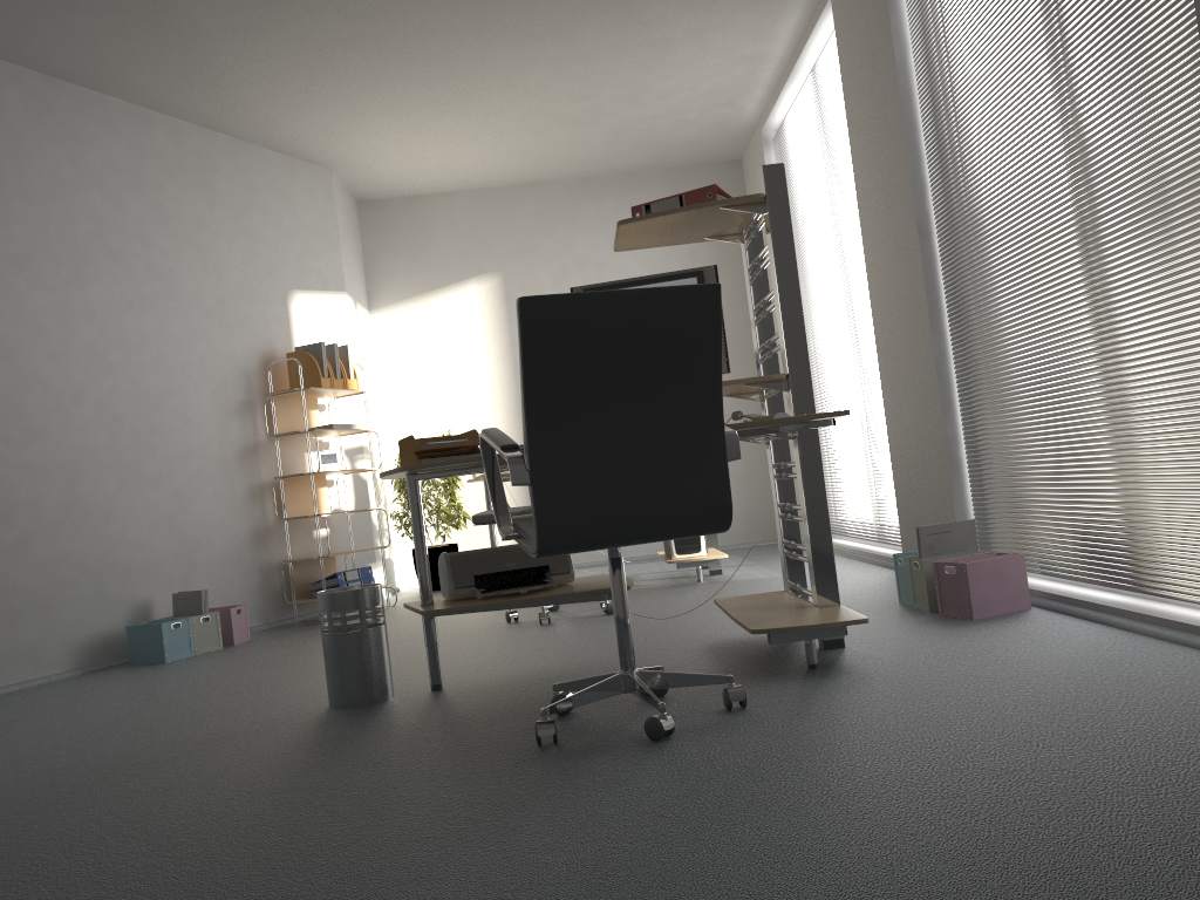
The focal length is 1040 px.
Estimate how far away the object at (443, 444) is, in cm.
360.0
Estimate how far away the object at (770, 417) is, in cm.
319.9
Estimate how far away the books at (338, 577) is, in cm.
637.5
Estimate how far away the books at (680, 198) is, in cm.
361.6
